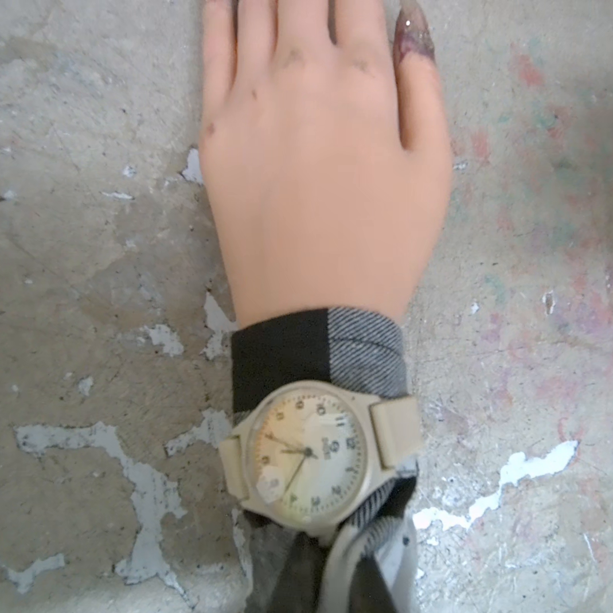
Q: Is the watch near [305, 456] left or right of the gripper, and by how much? (in centimeters)
A: Left: 0.7 centimeters
Q: Project the fingertip-to-watch near [305, 456] vector onto the approach axis: how long is it? (in centimeters)
A: 0.7 centimeters
Q: my fingertips and the checked sleeve near [311, 352]: how far apart?
1. 4.8 centimeters
2. 9.1 centimeters
A: 1
Q: In the wrist image, what vertical offset does the watch near [305, 456] have from the end effector's pointing axis?
1. down: 2.4 centimeters
2. up: 2.4 centimeters
A: 2
